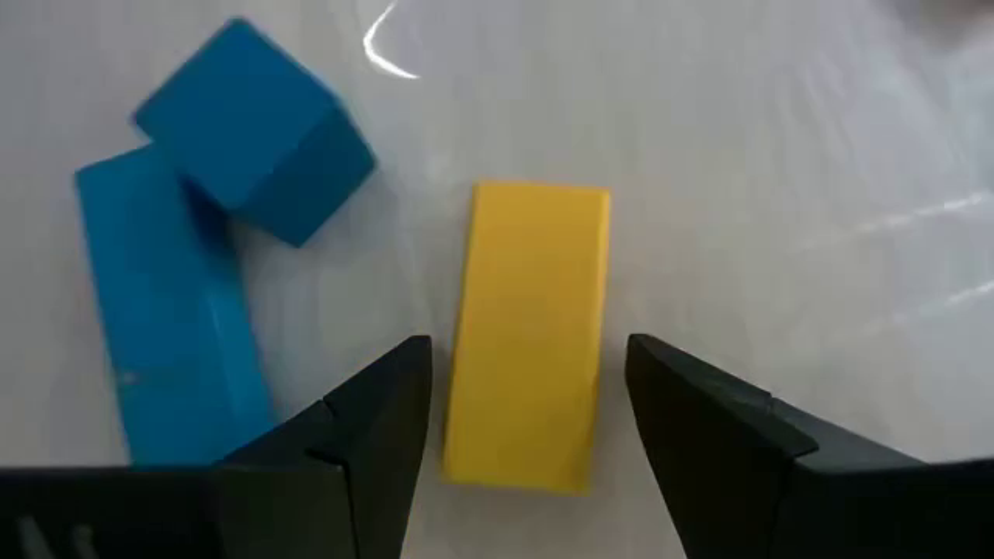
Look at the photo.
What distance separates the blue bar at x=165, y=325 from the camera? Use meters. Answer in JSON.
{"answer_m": 0.095}
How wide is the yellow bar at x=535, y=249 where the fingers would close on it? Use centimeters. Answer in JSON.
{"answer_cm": 2.9}
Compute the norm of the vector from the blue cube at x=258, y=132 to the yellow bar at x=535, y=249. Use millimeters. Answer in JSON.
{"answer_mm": 57}
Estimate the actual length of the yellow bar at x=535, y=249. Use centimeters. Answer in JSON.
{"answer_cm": 6.2}
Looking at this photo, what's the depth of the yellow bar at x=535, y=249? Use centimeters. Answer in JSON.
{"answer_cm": 10.6}
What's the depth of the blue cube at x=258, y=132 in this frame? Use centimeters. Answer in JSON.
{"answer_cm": 9.1}
